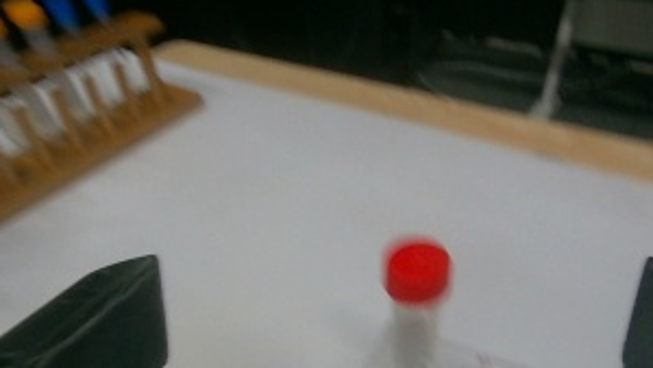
[request] Suppose wrapping paper unrolled sideways across the frame reached the red cap located at (419, 260) first and the orange cap located at (25, 11) second. Which edge, right or left, did it start at?
[reply] right
[request] If this photo were flipped vertically, which side of the orange cap located at (25, 11) would the red cap located at (419, 260) appear on, left or right?
[reply] right
[request] If a loop walks image rows from top to bottom, which of the orange cap located at (25, 11) or the red cap located at (419, 260) does it hit first?
[reply] the orange cap
